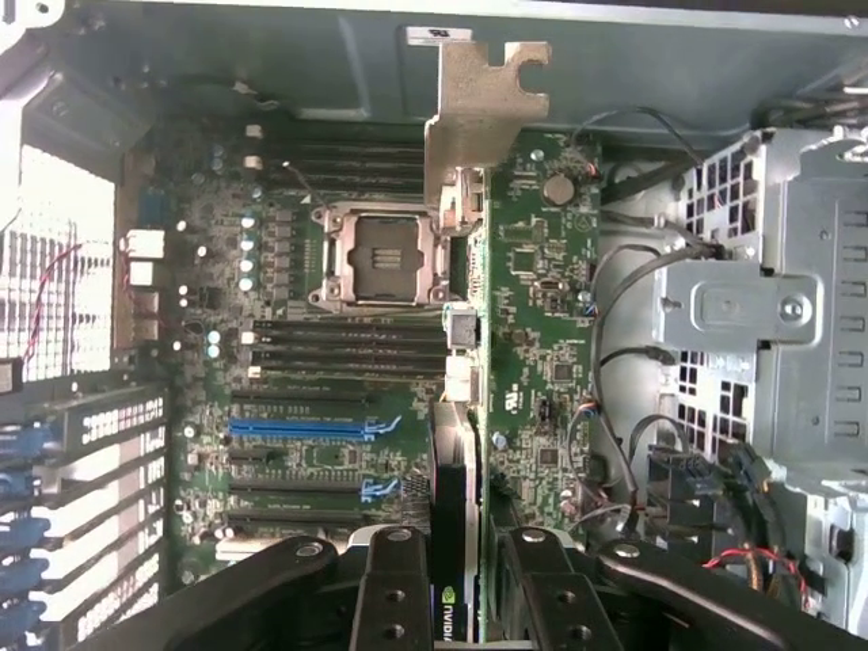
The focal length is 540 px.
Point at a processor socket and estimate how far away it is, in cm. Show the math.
Position in the image: (384, 254)
Edge pixels: (323, 257), (448, 257)
Span in pixels = 448 - 323 = 125 px
True span ≈ 8.3 cm
Depth = focal length * true span / span in pixels = 540 * 8.3 / 125 = 35.9 cm
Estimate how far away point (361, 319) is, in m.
0.358
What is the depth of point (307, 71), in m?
0.291
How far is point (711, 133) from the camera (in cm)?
35.4
